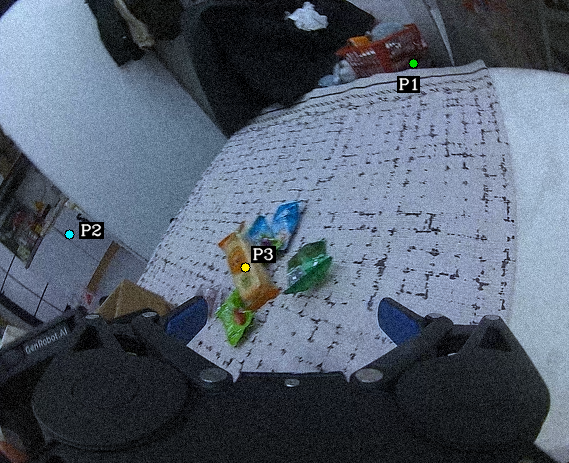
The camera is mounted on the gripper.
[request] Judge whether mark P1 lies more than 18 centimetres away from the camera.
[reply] yep
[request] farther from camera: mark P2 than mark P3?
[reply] yep
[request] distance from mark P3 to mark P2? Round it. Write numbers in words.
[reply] two hundred fifty-two centimetres
